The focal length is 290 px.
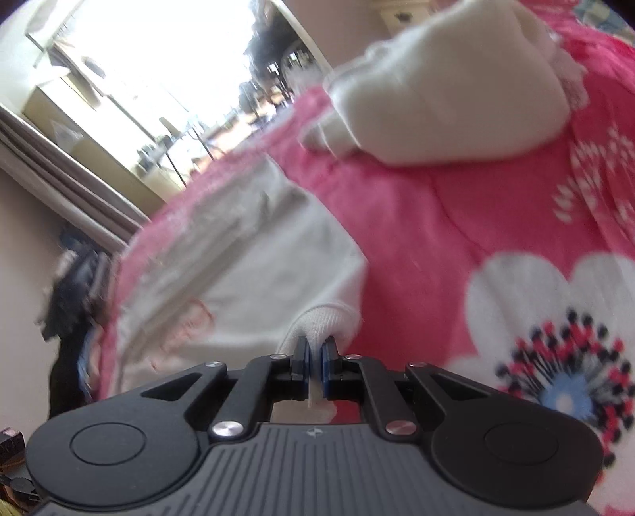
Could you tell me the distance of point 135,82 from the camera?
7.031 ft

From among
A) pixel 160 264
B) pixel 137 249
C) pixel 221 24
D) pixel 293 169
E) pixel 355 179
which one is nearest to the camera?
pixel 355 179

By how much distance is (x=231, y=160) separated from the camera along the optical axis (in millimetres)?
685

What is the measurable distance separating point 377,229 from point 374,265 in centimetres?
4.6

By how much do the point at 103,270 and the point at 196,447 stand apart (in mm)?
911

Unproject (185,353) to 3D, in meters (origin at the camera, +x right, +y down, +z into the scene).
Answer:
(-0.179, 0.113, 0.369)

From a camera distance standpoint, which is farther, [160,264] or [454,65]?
[160,264]

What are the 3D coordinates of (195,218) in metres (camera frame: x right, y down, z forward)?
(-0.258, -0.115, 0.599)

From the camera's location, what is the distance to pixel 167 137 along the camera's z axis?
1.849m

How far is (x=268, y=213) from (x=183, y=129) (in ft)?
6.559

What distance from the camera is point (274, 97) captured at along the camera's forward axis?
2045 mm

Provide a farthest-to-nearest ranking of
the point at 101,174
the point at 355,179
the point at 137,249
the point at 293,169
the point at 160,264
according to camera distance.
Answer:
the point at 101,174 > the point at 137,249 > the point at 160,264 > the point at 293,169 > the point at 355,179

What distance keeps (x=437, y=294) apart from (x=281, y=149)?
462 millimetres

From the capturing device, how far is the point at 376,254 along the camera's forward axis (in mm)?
294

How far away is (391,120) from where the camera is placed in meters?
0.302

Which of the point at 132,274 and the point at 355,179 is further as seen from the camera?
the point at 132,274

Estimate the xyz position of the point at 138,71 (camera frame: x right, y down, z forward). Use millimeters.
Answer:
(-1880, -2125, 2193)

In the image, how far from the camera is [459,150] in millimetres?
276

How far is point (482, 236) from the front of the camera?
0.778 feet

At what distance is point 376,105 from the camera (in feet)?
0.999

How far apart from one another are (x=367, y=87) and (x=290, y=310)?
0.913ft

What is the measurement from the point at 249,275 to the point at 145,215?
176.5cm

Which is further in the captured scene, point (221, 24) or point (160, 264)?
point (221, 24)
